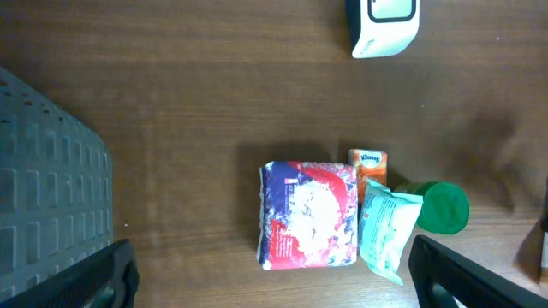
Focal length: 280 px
Operator: Is the separation between the grey perforated basket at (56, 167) and the tool tip below 51 centimetres? Yes or no?
Robot: Yes
Operator: to reach the white barcode scanner do the jaws go right? Yes or no?
Robot: Yes
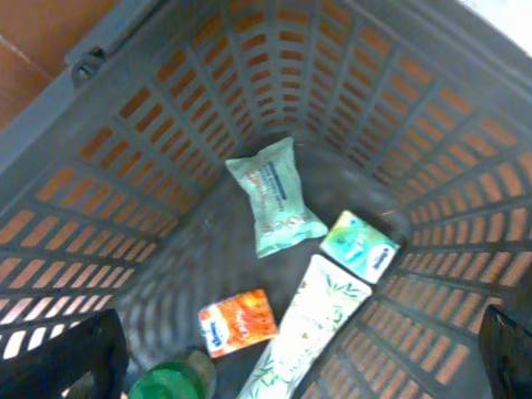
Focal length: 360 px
Operator: Is the separation between the orange packet and the tool tip below 50 centimetres? Yes or no?
Robot: Yes
Operator: to reach the white tube do the jaws go right? Yes or no?
Robot: Yes
